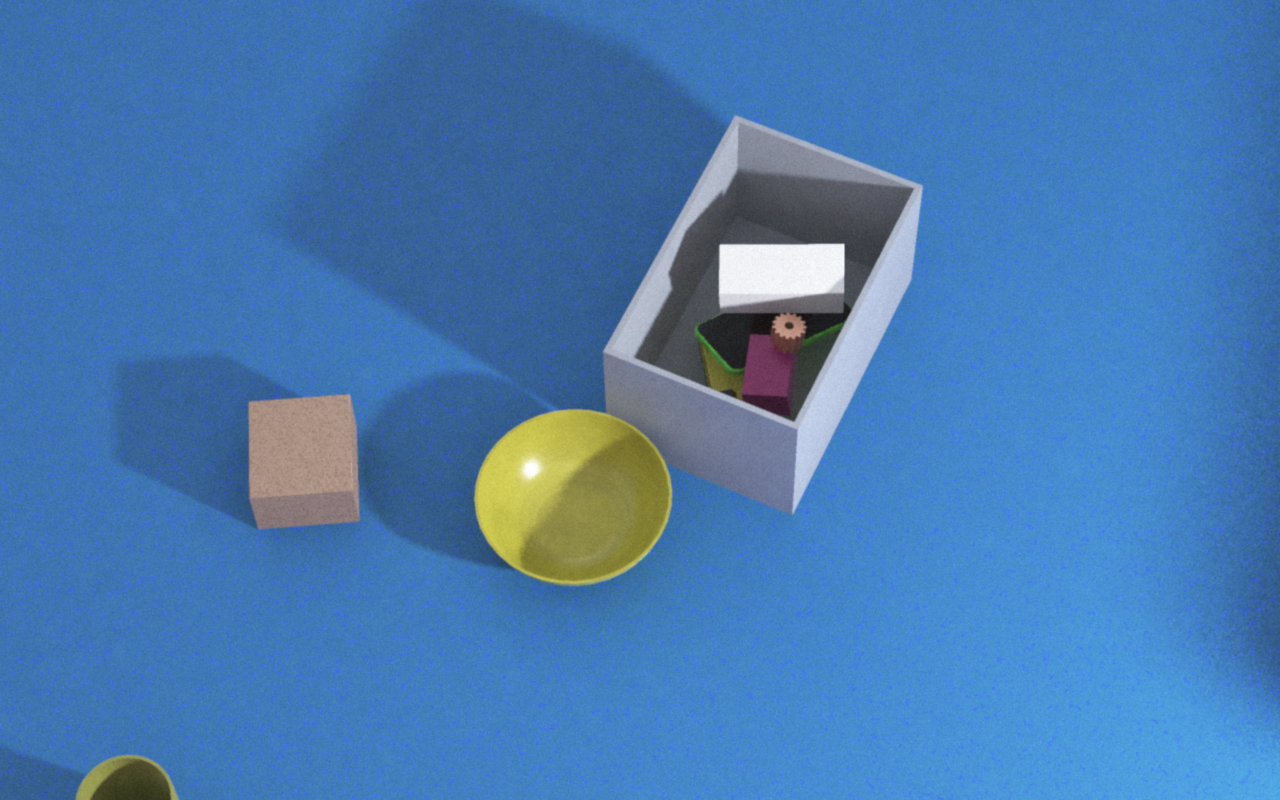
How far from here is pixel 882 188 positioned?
9.132 ft

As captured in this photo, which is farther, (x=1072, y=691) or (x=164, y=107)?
(x=164, y=107)

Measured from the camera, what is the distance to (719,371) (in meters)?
2.809

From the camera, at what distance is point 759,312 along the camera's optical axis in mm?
2773

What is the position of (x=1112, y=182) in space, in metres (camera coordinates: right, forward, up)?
(0.493, 2.963, 0.227)

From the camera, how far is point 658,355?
9.375ft

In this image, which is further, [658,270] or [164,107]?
[164,107]

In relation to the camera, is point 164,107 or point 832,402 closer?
point 832,402

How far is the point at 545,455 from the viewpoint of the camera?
109.64 inches

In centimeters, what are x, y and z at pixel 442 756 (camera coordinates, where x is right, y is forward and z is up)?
(-18.4, 265.3, -33.3)

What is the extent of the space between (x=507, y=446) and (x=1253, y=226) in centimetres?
81.3

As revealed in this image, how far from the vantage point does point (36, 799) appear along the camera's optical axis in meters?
2.638

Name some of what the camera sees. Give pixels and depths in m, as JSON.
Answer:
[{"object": "box", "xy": [303, 461], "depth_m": 2.738}]

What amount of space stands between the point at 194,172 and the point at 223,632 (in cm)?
53.8

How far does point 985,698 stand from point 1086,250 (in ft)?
1.699

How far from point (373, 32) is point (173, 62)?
0.217 metres

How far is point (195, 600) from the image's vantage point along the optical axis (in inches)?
107.80

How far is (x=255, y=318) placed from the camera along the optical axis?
2.897 meters
